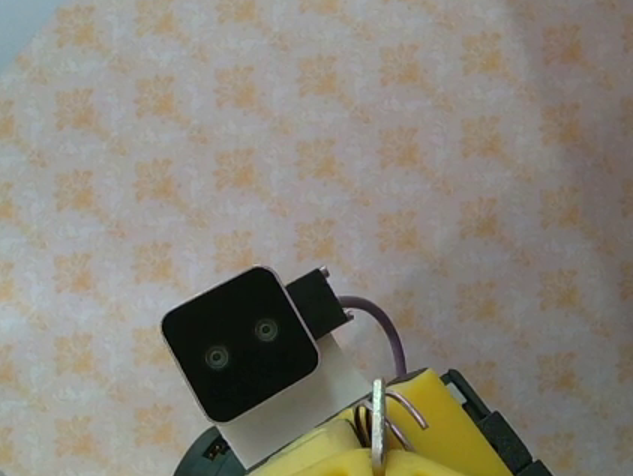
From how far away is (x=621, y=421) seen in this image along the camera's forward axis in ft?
2.066

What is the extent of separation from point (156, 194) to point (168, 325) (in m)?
0.525

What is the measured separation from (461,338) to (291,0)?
0.431 meters

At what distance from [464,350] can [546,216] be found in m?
0.180

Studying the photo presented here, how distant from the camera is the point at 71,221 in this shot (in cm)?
70.7

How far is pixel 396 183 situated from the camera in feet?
2.184

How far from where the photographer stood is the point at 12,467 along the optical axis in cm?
71.0

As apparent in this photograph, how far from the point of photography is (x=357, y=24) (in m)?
0.675

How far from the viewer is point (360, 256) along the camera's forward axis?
0.668m

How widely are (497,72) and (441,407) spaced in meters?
0.601

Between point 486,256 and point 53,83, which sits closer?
point 486,256

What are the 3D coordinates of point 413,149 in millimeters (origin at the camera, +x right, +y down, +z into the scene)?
(111, -101, 665)

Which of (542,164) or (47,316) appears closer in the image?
(542,164)

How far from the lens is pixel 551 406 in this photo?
639 mm

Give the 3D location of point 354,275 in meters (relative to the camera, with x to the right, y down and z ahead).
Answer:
(0.045, 0.043, 0.668)

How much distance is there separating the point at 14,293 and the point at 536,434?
0.624 meters

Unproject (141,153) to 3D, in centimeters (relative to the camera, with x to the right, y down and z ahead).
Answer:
(-19.7, -9.5, 69.9)

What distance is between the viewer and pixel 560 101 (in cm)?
64.8

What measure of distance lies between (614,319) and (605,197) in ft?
0.459

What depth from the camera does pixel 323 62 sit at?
67.8cm
